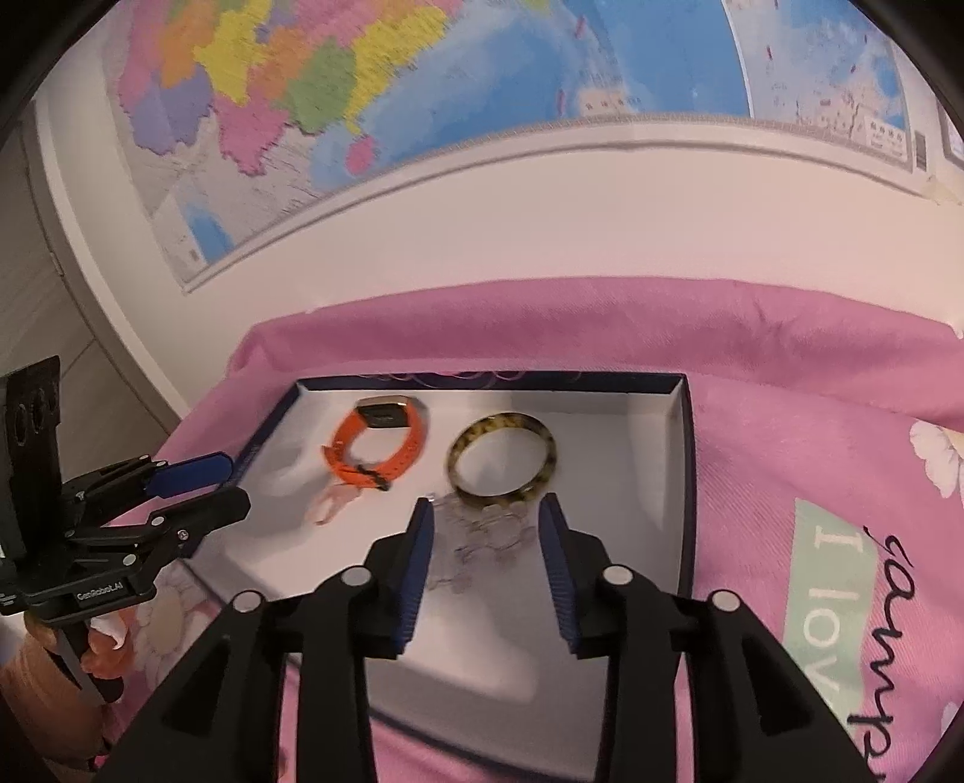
After a top-bottom mirror of this image, would the map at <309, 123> sit in the left or right half? left
Want the map farther from the image centre? Push it from which side, right or left? right
Is the pink flowered cloth at <794, 376> less or more of a hazard to an arm working on the right side of the view than to one on the left? more
Turn the image a quarter turn anticlockwise: which of the map or the orange watch is then nearer the right-hand edge? the orange watch
